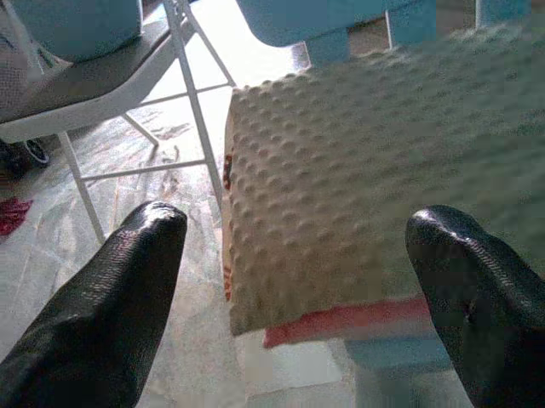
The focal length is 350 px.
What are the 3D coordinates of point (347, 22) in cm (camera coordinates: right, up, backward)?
(6.7, 17.8, -33.1)

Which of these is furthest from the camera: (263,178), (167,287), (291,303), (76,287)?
(263,178)

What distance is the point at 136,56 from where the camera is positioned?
627 mm

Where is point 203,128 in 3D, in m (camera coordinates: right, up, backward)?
(-0.154, 0.161, -0.711)

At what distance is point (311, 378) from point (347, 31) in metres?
0.533

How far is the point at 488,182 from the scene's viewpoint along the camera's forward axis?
0.219 meters

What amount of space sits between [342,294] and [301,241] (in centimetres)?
4.4

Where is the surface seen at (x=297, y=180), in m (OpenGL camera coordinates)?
(0.015, 0.020, -0.269)

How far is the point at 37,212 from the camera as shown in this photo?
1.128m

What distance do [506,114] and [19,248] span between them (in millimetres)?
1246

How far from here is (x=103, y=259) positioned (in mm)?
68

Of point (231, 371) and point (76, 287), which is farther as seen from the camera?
point (231, 371)

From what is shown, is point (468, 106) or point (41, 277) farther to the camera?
point (41, 277)

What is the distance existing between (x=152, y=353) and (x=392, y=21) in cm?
36.2

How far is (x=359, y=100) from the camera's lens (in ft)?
0.996

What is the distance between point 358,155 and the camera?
0.264 meters

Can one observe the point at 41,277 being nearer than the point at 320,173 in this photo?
No

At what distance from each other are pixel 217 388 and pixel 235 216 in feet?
1.609

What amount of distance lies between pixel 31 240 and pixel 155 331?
1.210 meters

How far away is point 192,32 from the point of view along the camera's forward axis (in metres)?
0.745

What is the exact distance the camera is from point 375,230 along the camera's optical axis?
0.226 meters

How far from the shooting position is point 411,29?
33.3 centimetres

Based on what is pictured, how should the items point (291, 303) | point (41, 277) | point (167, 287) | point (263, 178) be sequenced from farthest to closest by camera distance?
point (41, 277)
point (263, 178)
point (291, 303)
point (167, 287)
